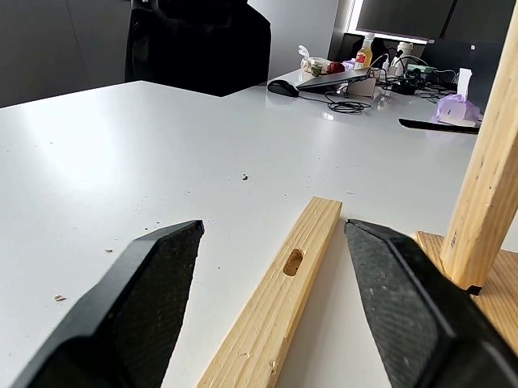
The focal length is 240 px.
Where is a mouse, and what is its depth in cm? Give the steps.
Pixel: (279, 86)
Edges: (268, 84), (298, 91)
Span in the image = √((298 − 268)² + (91 − 84)²) = 31 px
Physical span ≈ 10.0 cm
Depth = focal length × physical span ÷ span in the image = 240 × 10.0 ÷ 31 = 77.4 cm
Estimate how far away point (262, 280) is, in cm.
17.5
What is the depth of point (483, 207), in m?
0.158
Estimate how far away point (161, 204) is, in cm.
26.1
